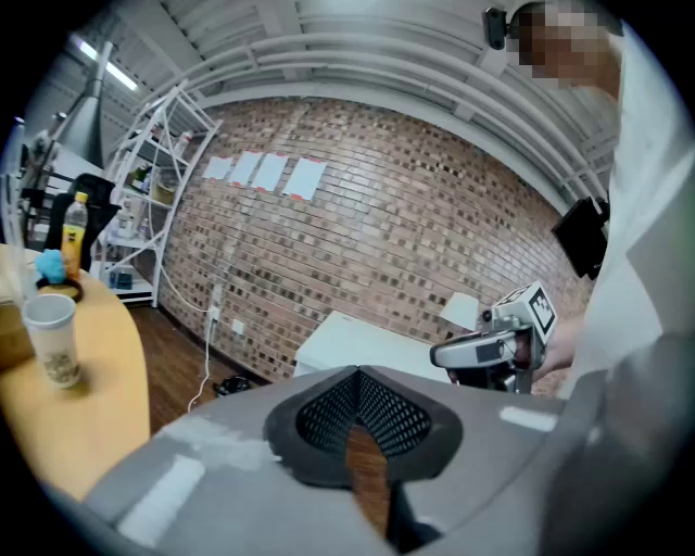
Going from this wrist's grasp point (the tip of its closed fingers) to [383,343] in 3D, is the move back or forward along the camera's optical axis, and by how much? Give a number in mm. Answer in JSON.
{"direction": "forward", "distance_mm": 581}

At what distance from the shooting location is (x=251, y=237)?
0.998 metres

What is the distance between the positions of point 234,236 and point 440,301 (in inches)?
57.64

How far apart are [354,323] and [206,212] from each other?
4.715ft

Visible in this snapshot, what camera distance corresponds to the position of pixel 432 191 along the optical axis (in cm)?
94.9

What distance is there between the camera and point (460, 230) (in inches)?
36.99

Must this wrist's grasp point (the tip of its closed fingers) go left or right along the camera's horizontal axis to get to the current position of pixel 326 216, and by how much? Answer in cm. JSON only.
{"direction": "left", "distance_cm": 16.8}

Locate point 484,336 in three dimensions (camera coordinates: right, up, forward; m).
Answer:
(0.180, -0.073, 0.181)

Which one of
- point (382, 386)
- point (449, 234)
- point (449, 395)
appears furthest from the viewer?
point (449, 234)

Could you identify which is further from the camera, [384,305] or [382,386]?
[384,305]

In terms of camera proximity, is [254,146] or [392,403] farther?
[254,146]

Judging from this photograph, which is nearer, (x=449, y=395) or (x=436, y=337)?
(x=449, y=395)

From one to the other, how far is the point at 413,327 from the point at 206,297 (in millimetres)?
1490

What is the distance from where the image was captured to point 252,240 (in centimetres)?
99.7

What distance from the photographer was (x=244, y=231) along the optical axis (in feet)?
3.280

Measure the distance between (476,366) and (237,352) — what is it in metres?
1.351

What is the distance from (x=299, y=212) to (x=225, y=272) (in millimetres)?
681

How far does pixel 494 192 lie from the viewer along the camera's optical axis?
3.030 ft

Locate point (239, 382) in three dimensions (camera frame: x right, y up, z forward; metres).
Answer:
(-0.712, -0.636, 0.824)

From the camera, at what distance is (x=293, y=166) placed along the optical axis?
0.987m

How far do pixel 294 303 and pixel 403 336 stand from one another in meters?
0.699

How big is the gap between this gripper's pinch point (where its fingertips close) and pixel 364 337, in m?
0.612

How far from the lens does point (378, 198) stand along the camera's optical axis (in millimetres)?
965

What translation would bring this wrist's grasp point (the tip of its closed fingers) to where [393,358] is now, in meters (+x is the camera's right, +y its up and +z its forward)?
(0.143, -0.224, 0.445)

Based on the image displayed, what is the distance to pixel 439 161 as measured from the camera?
37.28 inches

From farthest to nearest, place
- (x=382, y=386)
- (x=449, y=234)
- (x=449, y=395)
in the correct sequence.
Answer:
(x=449, y=234) → (x=382, y=386) → (x=449, y=395)

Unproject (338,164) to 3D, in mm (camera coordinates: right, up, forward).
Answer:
(-93, 806, 975)
